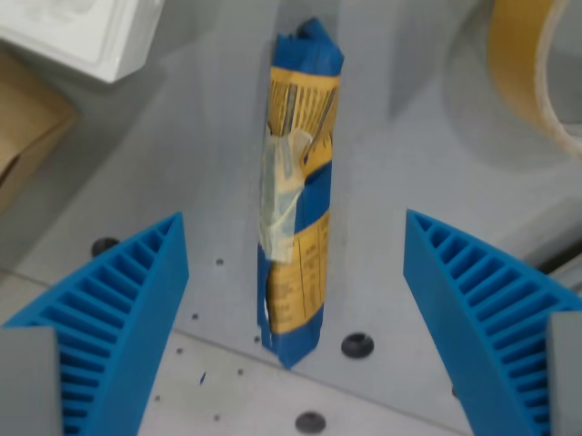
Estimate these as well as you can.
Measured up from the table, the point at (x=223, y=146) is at 0.000 m.
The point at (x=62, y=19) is 0.043 m above the table.
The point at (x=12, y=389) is 0.180 m above the table.
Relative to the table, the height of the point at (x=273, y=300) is 0.036 m.
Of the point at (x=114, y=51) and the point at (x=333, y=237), the point at (x=114, y=51) is higher.
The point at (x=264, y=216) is 0.030 m above the table.
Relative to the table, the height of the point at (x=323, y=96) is 0.034 m.
